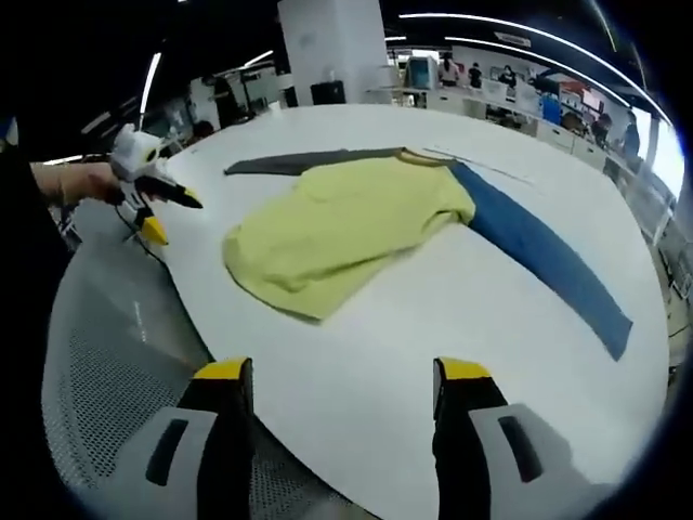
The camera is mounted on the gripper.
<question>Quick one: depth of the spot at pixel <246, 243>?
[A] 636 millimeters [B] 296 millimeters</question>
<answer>B</answer>
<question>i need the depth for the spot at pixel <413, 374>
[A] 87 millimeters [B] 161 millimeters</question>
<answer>B</answer>
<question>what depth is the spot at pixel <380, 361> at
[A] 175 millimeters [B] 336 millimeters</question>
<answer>A</answer>
